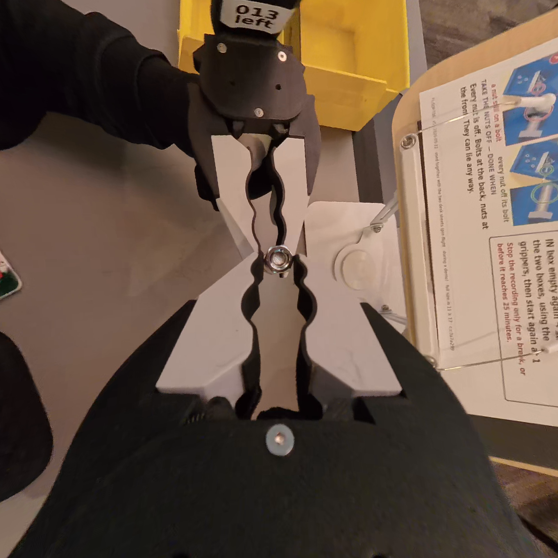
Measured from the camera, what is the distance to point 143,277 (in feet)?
1.008

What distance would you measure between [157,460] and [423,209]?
0.243 metres

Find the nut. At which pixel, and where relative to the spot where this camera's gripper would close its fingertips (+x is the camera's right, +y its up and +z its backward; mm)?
(277, 259), offset (-1, -2, 6)

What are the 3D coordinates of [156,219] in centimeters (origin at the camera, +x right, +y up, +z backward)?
(-16.6, 8.0, -31.7)

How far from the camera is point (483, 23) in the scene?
1539 mm

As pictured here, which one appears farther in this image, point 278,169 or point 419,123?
point 419,123

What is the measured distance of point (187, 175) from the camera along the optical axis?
0.332 meters

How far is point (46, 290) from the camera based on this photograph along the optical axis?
0.920ft

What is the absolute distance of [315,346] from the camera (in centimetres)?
7.6

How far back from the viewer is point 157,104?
0.211m

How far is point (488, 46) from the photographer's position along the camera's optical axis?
0.640 ft

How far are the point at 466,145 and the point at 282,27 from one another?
0.170 metres

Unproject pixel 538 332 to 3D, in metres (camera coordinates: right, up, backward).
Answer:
(0.190, -0.039, -0.172)

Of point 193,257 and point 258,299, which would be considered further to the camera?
point 193,257

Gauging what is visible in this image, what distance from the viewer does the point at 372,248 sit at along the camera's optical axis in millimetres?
387

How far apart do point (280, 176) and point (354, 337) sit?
13.3 cm

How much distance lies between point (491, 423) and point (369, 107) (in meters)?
0.398

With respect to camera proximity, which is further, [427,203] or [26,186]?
[26,186]
